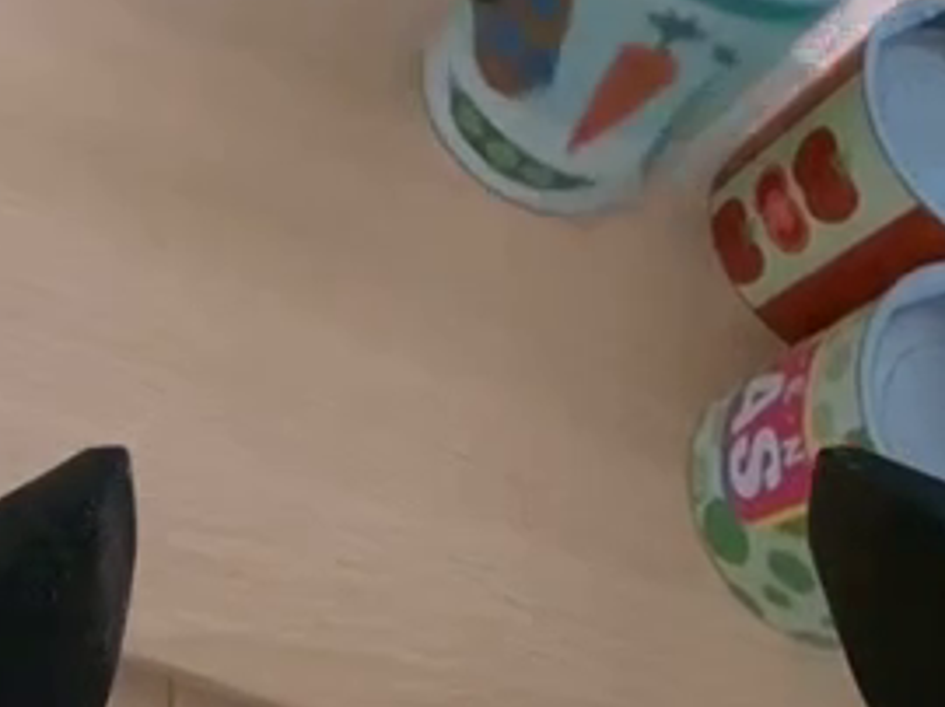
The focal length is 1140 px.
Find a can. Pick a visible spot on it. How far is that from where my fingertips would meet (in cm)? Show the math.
Where the fingertips would meet: at (494, 489), depth ~ 10.9 cm
Can: at (939, 152), depth ~ 23.0 cm
Ahead = object depth - fingertip depth = 23.0 - 10.9 = 12.1 cm
Right of the fingertips ~ 10.3 cm
Down from the fingertips ~ -4.8 cm
Distance = sqrt(ahead**2 + right**2 + down**2) = sqrt(12.1**2 + 10.3**2 + (-4.8)**2) = 16.6 cm
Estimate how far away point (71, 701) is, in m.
0.088
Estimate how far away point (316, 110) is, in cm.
25.6
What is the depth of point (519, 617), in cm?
22.4
